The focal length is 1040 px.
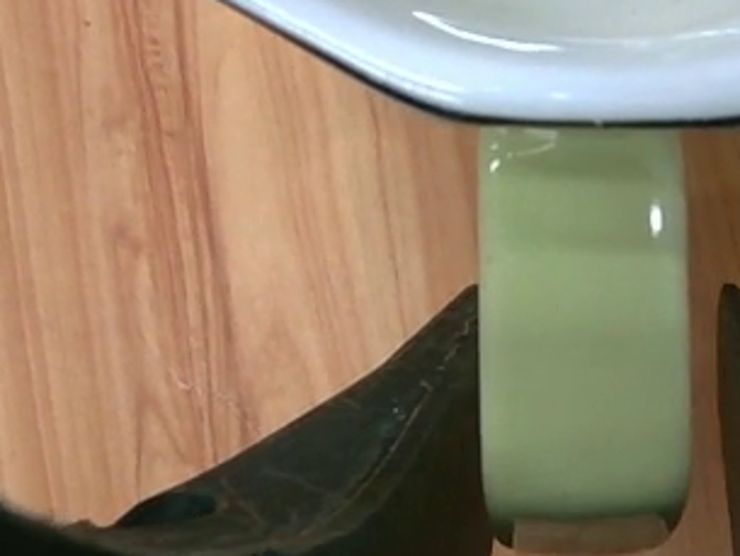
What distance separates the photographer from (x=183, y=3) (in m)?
0.175

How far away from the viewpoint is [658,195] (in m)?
0.089

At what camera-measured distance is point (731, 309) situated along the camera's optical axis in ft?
0.427

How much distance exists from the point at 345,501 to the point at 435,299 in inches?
3.77

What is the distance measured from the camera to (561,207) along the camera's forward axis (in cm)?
9.1

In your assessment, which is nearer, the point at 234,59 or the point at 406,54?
the point at 406,54

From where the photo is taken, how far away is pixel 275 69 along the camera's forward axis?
17.4 centimetres

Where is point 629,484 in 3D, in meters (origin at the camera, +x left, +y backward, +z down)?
(-0.023, -0.090, 0.018)

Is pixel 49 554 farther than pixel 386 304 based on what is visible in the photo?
No

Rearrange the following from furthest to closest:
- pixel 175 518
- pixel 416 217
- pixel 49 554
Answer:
1. pixel 416 217
2. pixel 175 518
3. pixel 49 554

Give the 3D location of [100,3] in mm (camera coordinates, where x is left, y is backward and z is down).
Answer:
(42, -178, -44)

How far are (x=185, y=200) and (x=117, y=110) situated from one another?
18mm

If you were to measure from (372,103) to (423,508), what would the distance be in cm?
9.3

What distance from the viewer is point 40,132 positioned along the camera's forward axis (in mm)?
183

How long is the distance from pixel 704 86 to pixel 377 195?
12.0 centimetres

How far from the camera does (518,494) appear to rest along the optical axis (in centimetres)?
9.2

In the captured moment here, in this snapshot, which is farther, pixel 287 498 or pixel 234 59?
pixel 234 59

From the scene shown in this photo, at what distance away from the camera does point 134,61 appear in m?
0.179

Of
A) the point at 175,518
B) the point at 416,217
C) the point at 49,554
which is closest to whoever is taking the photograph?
the point at 49,554

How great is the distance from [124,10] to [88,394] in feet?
0.208

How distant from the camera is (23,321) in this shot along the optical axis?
189mm

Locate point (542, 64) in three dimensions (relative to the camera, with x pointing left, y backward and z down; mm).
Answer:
(-10, -58, -12)

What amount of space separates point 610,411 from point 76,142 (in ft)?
0.391
